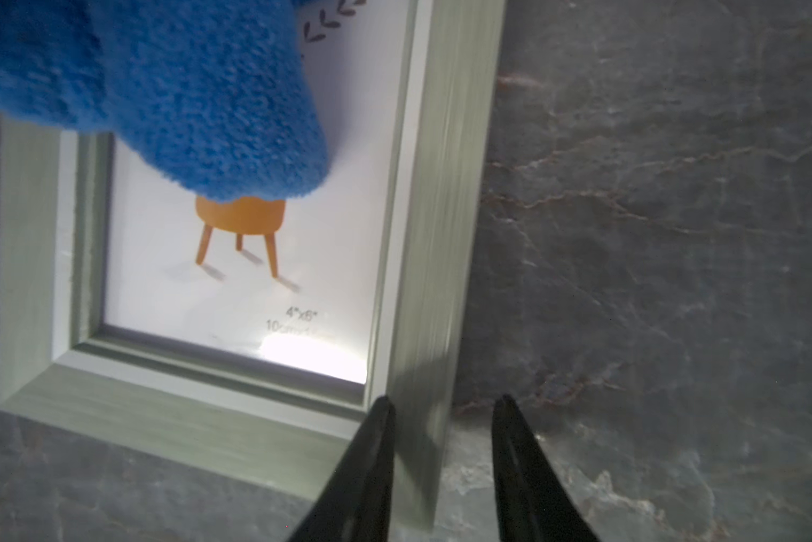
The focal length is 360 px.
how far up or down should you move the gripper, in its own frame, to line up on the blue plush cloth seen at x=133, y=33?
3.4 in up
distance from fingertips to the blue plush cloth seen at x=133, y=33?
4.3 in
